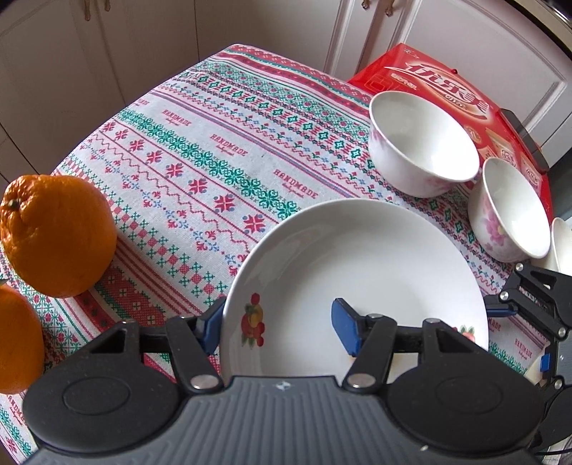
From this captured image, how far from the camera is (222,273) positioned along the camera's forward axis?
176 millimetres

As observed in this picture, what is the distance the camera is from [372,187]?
22.2 cm

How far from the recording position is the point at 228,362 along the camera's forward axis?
0.12m

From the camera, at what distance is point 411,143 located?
240 mm

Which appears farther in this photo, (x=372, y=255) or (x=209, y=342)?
(x=372, y=255)

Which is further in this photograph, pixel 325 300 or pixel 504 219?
pixel 504 219

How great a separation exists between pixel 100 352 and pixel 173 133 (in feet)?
0.70

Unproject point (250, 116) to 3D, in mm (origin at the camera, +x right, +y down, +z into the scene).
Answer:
(-32, -122, 242)

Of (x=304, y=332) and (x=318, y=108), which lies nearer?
(x=304, y=332)

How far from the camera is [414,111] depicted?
219mm

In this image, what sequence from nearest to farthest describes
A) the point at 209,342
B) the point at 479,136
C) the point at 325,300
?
1. the point at 209,342
2. the point at 325,300
3. the point at 479,136

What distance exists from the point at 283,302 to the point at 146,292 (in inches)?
3.70

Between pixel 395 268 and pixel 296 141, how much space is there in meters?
0.14

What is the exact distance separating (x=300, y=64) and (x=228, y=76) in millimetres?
98

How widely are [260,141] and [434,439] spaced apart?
0.783 ft

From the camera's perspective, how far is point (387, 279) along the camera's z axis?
17.6cm

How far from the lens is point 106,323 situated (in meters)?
0.15

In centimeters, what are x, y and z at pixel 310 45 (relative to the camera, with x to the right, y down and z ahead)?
(8.1, -58.7, 64.2)

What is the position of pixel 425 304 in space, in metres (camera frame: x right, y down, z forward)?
(0.102, 0.046, 0.168)

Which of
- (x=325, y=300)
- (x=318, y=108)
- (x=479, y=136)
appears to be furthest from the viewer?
(x=479, y=136)

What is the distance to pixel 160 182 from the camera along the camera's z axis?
201mm

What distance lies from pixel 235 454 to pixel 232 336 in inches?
3.48

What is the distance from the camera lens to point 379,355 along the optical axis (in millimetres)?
73
